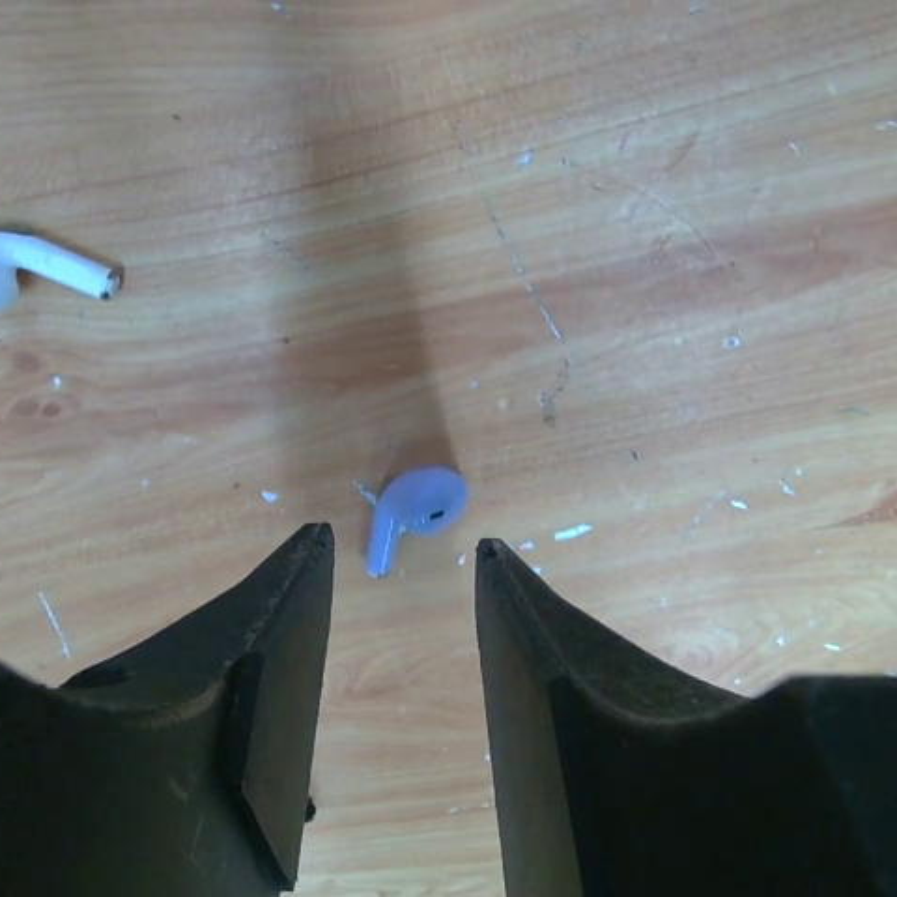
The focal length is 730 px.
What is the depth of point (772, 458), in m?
0.159
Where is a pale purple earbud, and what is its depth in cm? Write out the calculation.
Position in the image: (417, 509)
Endpoints: (387, 488), (423, 534)
Size in pixels = sqrt((423 - 387)**2 + (534 - 488)**2) = 58 px
True size ~ 1.3 cm
Distance = focal length * true size / size in pixels = 730 * 1.3 / 58 = 16.4 cm
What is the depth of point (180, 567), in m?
0.177
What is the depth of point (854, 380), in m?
0.150
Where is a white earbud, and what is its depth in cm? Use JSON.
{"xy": [4, 268], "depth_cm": 13.6}
